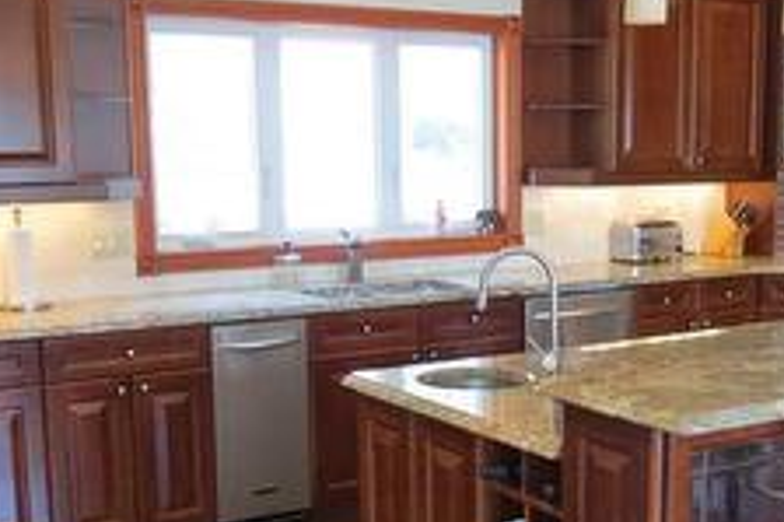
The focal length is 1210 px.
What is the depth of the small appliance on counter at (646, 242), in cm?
632.8
